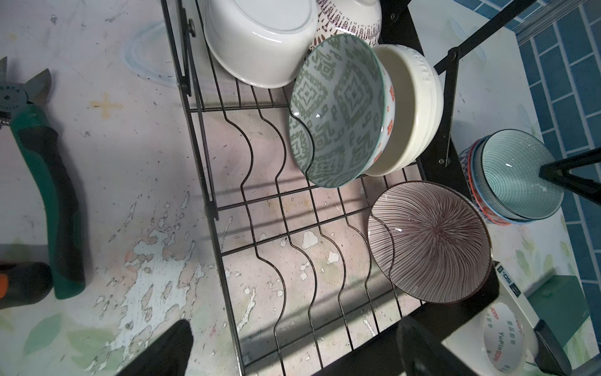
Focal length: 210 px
> Using clock directions with 12 straight ahead, is the cream bowl seen at <419, 107> nearer 9 o'clock or 3 o'clock for someone behind the camera facing the same way?
3 o'clock
> If someone blew on the brown-striped bowl seen at <432, 240> from the side facing away from the middle of the photo, which way would it drift in the image, right or left?
left
> If I flick the brown-striped bowl seen at <432, 240> sideways toward whichever left-or-right border of the image is farthest, does it go left or right?
left
> Relative to the cream bowl seen at <419, 107>, is the camera's pointing error a rightward one?
no
